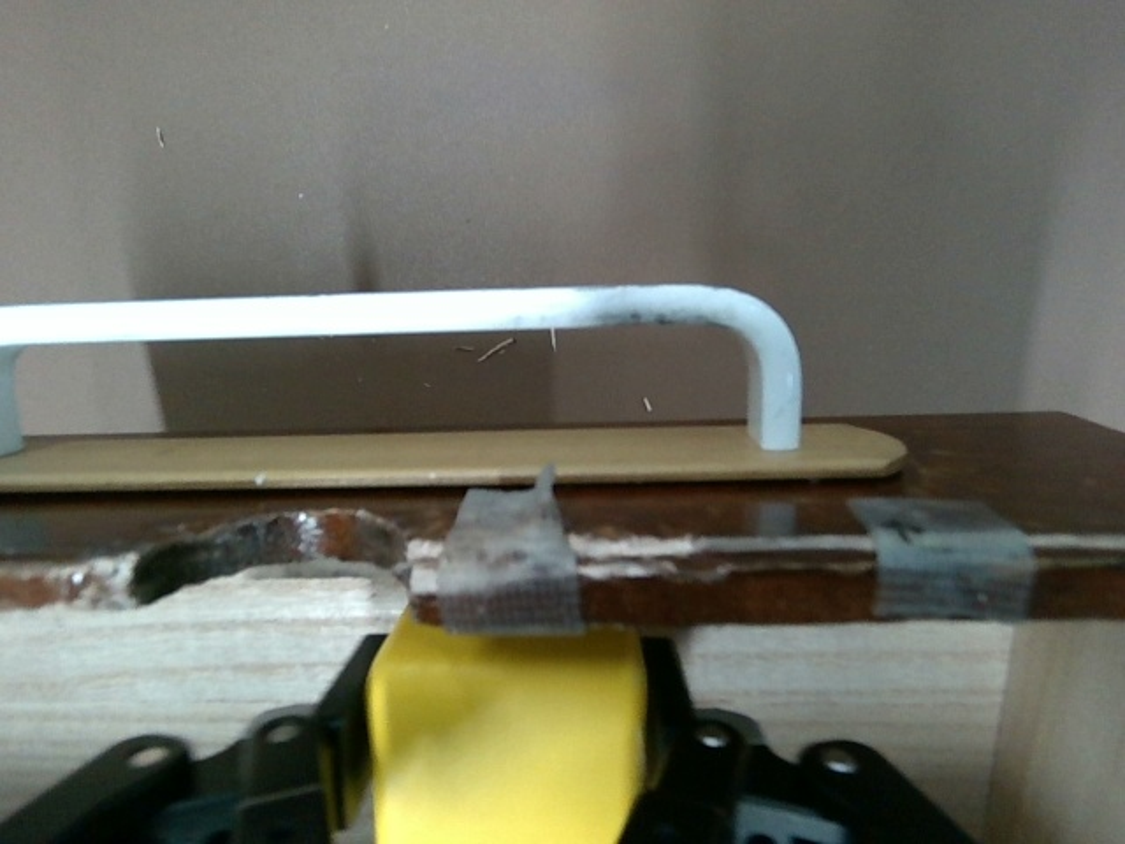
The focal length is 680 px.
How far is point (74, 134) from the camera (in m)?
0.259
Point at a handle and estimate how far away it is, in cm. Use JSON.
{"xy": [431, 312], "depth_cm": 12.3}
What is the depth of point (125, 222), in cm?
26.8
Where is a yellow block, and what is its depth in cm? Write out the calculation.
Pixel: (510, 739)
Edge pixels: (371, 728), (642, 728)
Apparent span = 642 − 371 = 271 px
Physical span ≈ 5.2 cm
Depth = focal length × physical span / apparent span = 680 × 5.2 / 271 = 13.0 cm
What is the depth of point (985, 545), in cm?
9.3
